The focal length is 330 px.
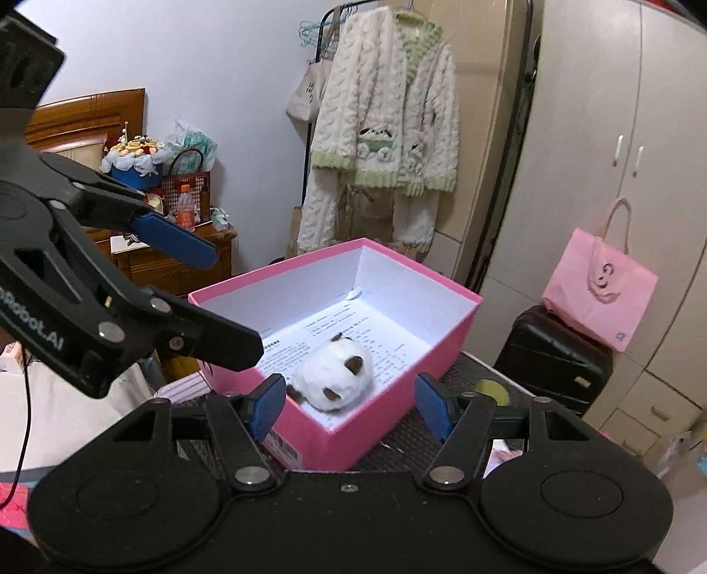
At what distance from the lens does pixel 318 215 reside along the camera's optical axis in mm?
1055

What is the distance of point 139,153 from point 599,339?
5.143ft

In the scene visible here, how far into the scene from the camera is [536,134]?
32.43 inches

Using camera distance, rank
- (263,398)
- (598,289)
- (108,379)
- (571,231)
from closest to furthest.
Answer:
(108,379) < (263,398) < (598,289) < (571,231)

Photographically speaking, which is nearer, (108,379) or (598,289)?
(108,379)

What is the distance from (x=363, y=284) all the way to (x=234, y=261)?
48.78 inches

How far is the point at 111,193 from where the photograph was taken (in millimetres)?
133

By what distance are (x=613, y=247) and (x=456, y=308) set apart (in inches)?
29.90

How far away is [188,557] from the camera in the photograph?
3.3 centimetres

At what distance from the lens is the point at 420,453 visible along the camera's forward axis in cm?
32.2

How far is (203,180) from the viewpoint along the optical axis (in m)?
1.166

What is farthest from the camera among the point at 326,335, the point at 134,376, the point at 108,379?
the point at 134,376

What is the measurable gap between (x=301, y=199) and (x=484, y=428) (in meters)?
1.682

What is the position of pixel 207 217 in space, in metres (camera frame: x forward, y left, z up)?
(1.121, 0.523, 0.332)

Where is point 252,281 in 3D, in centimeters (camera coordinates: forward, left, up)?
(36.2, 10.8, 2.9)

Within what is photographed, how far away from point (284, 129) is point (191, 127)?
45.3 centimetres

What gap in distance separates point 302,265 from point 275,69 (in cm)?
127.4

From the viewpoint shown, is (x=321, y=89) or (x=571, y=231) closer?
(x=571, y=231)

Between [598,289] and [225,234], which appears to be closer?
[598,289]

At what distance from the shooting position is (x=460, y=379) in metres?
0.427

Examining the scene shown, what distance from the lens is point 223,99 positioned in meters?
1.119

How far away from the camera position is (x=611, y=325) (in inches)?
28.00

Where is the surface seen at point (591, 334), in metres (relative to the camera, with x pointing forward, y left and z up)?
(0.769, -0.707, -0.083)
